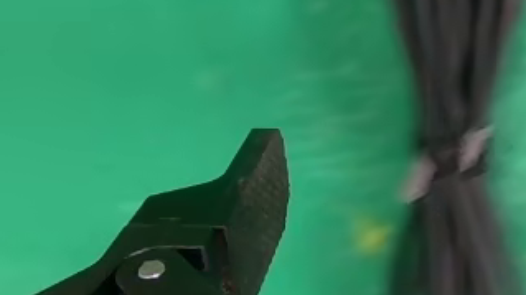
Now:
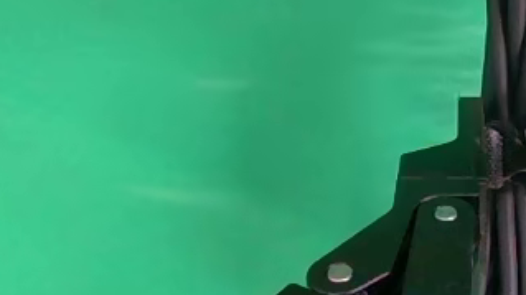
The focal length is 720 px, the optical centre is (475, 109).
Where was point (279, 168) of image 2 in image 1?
hidden
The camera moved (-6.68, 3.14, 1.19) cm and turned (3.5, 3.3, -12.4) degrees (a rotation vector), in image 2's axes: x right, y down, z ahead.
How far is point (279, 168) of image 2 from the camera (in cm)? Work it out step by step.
Match in image 1: hidden, so can't triangulate
Depth by eye ≈ 24.5 cm
